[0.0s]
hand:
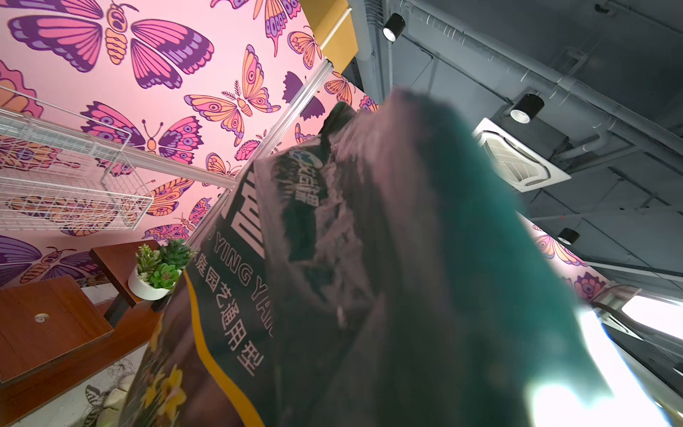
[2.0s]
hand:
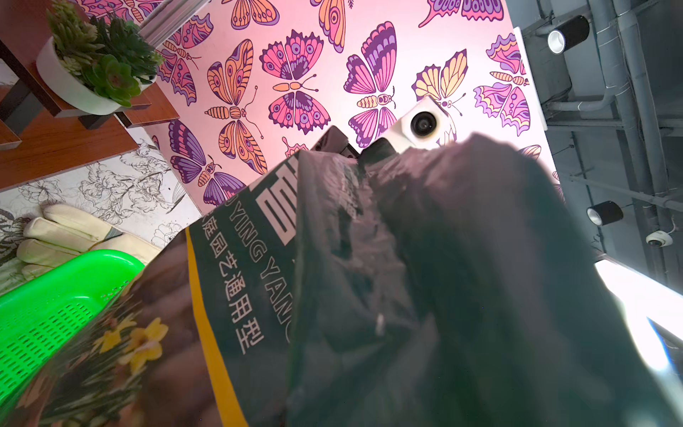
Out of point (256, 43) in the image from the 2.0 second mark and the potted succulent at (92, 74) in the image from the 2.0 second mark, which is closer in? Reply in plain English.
The potted succulent at (92, 74) in the image from the 2.0 second mark is closer to the camera.
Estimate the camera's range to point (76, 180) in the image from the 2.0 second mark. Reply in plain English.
Maybe 0.464 m.
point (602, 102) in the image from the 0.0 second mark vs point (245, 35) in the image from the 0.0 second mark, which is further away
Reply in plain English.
point (602, 102) in the image from the 0.0 second mark
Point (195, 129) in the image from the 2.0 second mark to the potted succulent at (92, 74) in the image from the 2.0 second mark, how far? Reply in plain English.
~0.455 m
